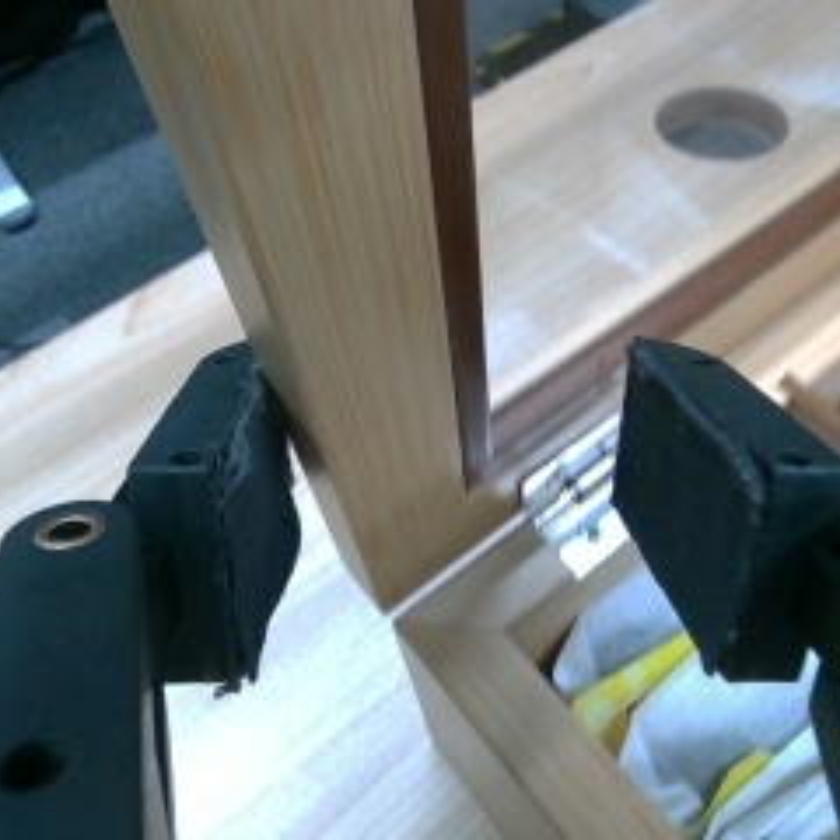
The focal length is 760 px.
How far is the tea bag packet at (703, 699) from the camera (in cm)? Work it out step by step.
Real size ≈ 1.9 cm
Endpoints: (676, 670), (753, 751)
Size in the image = √((753 - 676)² + (751 - 670)²) = 112 px
Distance from the camera = focal length · real size / size in the image = 760 · 1.9 / 112 = 12.9 cm
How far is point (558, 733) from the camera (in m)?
0.10
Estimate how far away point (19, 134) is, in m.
1.59
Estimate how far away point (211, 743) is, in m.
0.18
